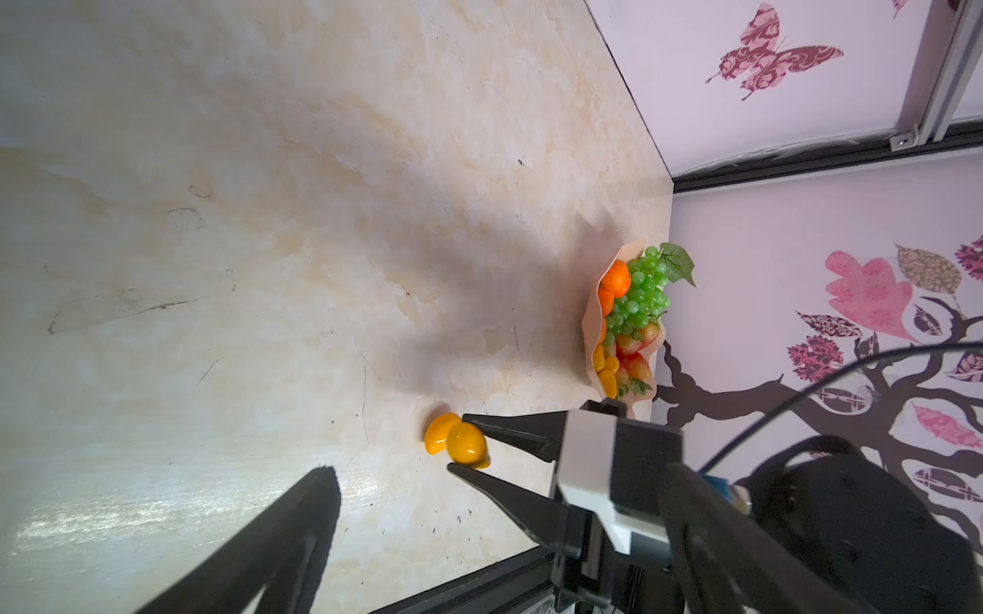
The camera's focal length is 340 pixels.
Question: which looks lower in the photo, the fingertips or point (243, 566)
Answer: point (243, 566)

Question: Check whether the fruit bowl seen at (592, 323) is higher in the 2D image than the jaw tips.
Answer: yes

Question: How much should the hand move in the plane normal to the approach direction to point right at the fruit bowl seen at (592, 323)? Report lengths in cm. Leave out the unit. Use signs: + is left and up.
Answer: (-12.2, -13.6)

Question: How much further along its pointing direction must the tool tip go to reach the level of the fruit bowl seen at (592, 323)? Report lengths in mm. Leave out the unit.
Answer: 306

